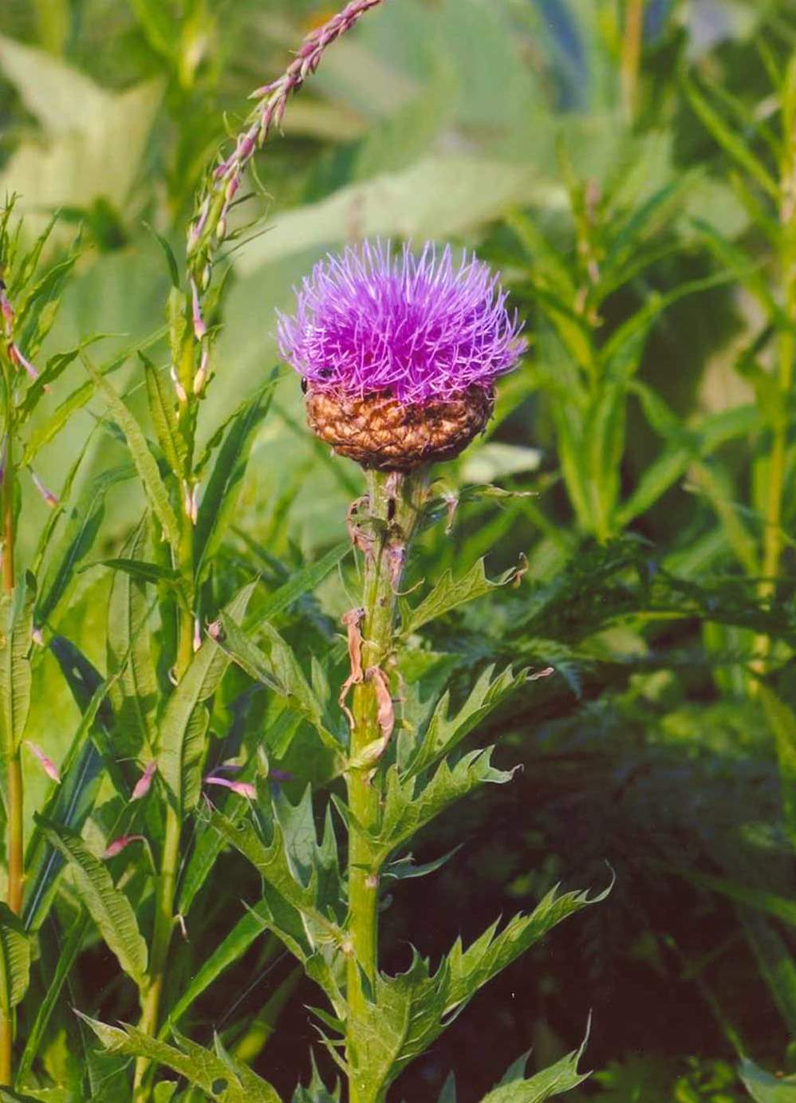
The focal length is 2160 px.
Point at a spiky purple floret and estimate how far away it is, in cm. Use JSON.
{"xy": [400, 323], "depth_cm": 56.2}
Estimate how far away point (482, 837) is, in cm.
76.5
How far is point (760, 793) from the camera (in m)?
0.801
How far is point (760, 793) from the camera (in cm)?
80.1
